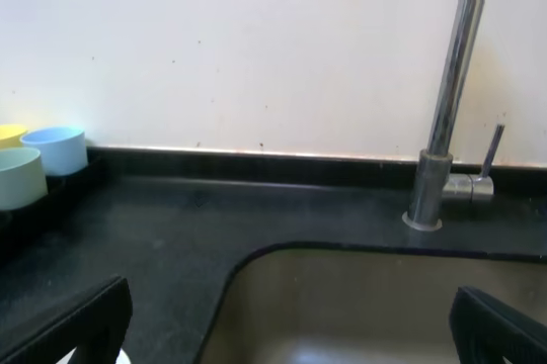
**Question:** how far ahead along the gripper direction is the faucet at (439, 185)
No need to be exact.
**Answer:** 0.27 metres

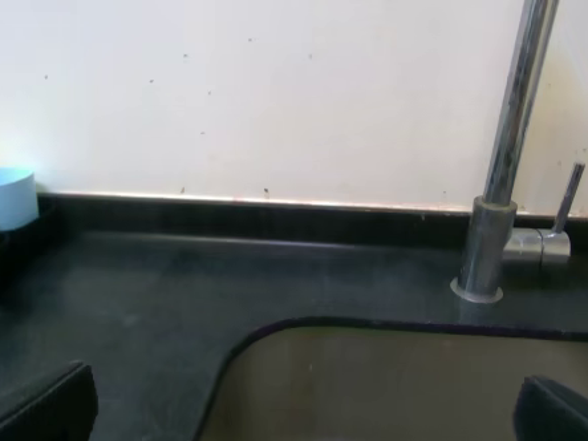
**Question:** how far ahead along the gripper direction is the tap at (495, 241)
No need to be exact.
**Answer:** 0.27 metres

